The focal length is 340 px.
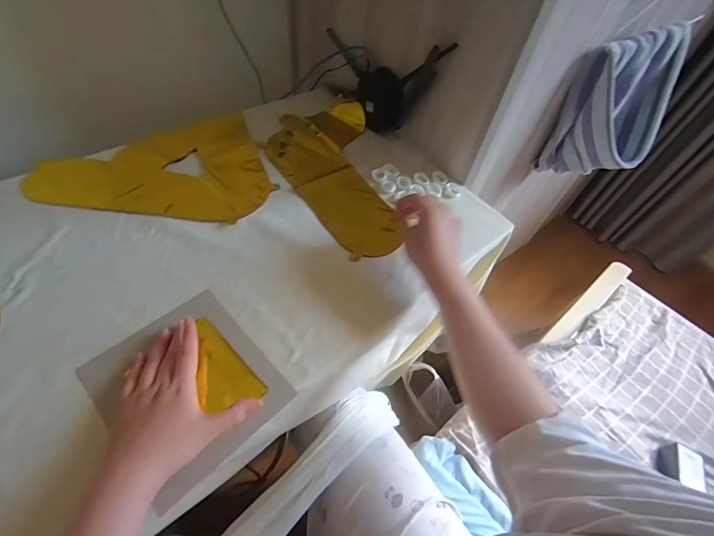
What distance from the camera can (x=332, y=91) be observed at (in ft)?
2.644

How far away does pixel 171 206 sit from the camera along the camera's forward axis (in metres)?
0.548

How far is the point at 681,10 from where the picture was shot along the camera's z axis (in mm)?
745

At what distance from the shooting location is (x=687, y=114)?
125.0 cm

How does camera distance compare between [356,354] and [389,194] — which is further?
[389,194]

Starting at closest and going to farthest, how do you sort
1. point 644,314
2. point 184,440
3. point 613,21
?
1. point 184,440
2. point 613,21
3. point 644,314

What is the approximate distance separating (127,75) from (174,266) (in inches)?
39.54

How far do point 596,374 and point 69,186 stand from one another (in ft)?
3.759

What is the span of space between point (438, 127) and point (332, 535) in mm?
683

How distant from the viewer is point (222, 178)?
59.9cm

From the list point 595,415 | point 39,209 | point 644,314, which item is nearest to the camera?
point 39,209

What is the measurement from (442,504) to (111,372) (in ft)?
1.611

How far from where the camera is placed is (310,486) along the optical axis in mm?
489

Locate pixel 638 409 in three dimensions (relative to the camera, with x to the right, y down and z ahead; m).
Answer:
(0.651, 0.326, 0.783)

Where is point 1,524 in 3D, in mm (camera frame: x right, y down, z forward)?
(-316, 227, 301)

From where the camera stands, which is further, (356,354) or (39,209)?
(39,209)

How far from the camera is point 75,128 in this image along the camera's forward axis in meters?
0.981

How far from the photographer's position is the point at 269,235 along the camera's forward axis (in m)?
0.523

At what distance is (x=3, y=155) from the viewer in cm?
81.7

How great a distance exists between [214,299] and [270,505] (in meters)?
0.300

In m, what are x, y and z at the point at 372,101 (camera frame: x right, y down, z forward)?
(0.033, -0.350, 0.714)

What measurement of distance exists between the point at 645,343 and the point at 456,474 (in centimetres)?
64.7

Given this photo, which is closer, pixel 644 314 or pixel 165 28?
pixel 644 314
